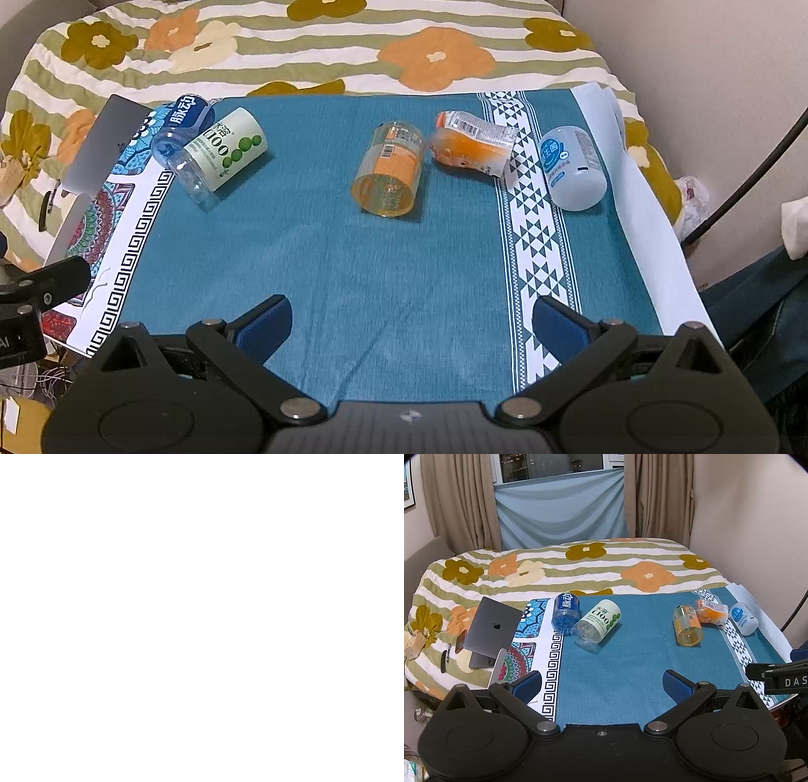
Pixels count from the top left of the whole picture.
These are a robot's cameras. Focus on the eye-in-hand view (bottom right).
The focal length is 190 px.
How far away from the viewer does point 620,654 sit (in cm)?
39.1

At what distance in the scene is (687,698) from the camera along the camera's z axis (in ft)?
0.25

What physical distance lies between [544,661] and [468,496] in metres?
1.53

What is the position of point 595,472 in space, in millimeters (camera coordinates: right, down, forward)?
(-51, -1253, 1113)

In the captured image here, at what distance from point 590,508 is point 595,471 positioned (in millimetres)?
345

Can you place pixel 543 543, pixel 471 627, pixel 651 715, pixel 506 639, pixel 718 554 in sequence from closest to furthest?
pixel 651 715, pixel 471 627, pixel 506 639, pixel 718 554, pixel 543 543

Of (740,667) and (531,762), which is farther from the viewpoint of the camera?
(740,667)

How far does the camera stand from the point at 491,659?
0.61 meters

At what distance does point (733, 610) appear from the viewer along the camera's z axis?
40.9 cm

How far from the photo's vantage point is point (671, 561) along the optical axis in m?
1.04

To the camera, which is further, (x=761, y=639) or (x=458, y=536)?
(x=458, y=536)

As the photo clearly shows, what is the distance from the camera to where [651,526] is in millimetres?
1388

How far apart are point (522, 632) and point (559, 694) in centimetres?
19.9

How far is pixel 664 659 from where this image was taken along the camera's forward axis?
373 mm

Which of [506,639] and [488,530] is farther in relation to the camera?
[488,530]

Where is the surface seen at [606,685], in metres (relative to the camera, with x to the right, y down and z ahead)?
(0.009, 0.104, 0.342)

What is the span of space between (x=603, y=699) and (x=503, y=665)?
22.3 centimetres

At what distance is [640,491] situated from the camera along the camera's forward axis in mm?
1179

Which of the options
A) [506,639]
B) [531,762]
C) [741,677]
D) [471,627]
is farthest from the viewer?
[506,639]

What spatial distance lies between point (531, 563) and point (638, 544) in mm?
725

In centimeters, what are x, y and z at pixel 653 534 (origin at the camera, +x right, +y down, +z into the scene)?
(45.5, -82.5, 145.3)

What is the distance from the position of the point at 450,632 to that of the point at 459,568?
51.6 cm

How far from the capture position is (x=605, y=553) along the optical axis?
110.4cm
